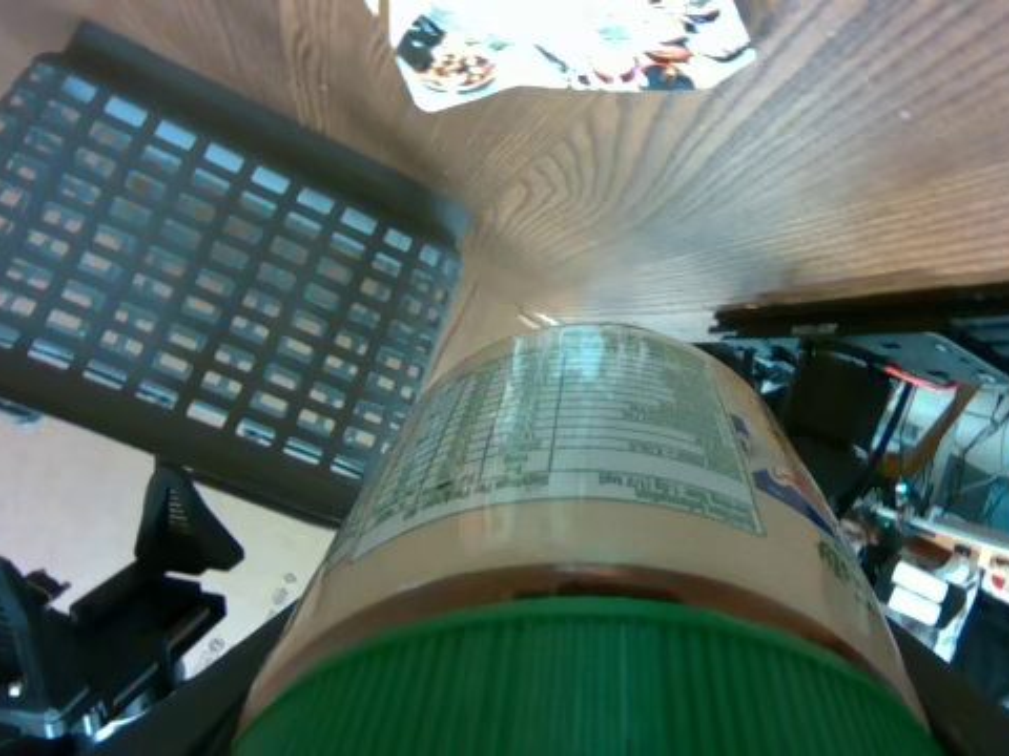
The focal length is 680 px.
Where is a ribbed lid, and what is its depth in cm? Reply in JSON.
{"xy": [545, 675], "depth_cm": 5.6}
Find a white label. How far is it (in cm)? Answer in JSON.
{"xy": [583, 418], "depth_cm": 8.3}
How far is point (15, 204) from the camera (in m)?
0.469
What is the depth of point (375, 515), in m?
0.082
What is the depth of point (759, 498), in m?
0.078
